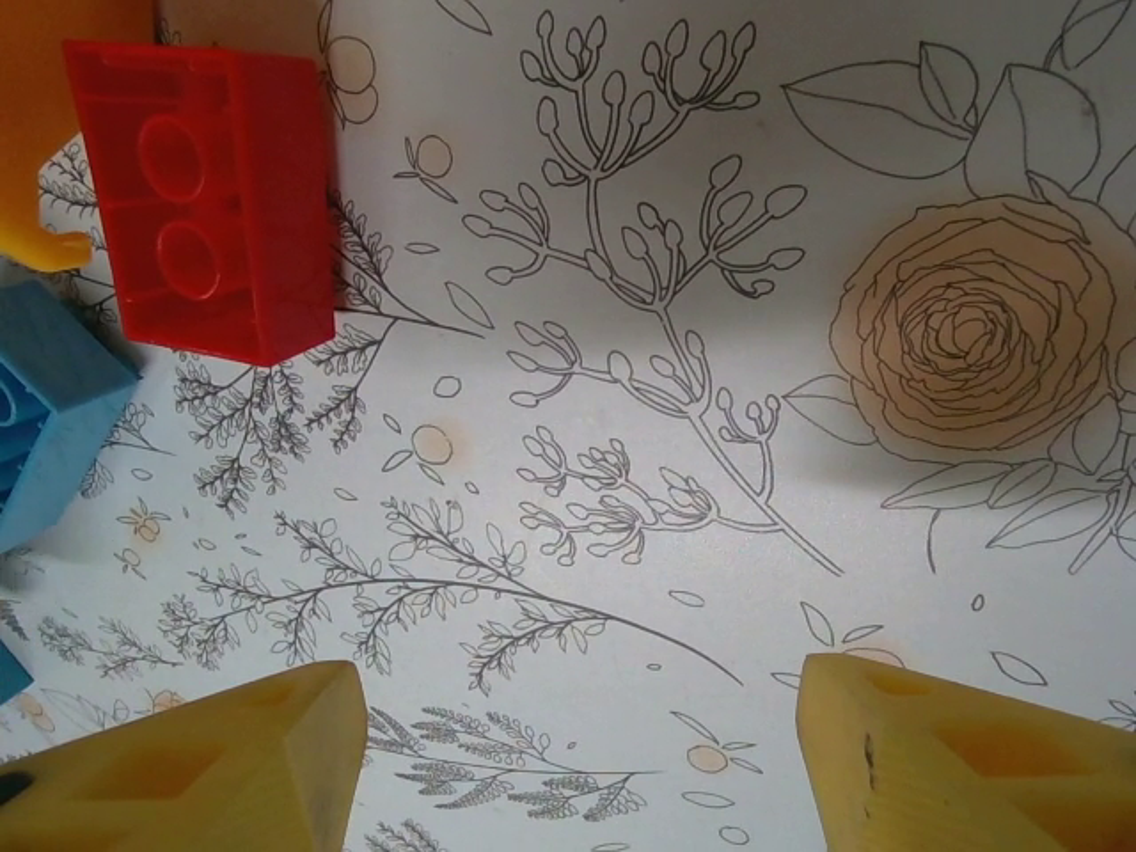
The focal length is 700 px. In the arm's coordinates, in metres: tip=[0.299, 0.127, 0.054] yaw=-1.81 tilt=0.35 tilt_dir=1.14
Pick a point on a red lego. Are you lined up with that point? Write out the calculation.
Red lego: pixel (206, 141)
Going straight down, the gripper lands at: (655, 533)
Offset right in the picture: about -0.067 m
Offset up in the picture: about 0.070 m
Picture right, in the arm's axes = (cos(yaw), sin(yaw)) = (cos(-1.81), sin(-1.81)) = (-0.237, -0.972)
Picture up, in the arm's axes = (-sin(yaw), cos(yaw)) = (0.972, -0.237)
Move = offset right * picture right + offset up * picture up = -0.067 * (-0.237, -0.972) + 0.070 * (0.972, -0.237) = (0.084, 0.049) m
Goal = tip + move = (0.299, 0.127) + (0.084, 0.049) = (0.383, 0.176) m
Distance to move = sqrt(0.084^2 + 0.049^2) = 0.097 m
Lined up (within 0.02 m)? 0.097 >= 0.02, so no
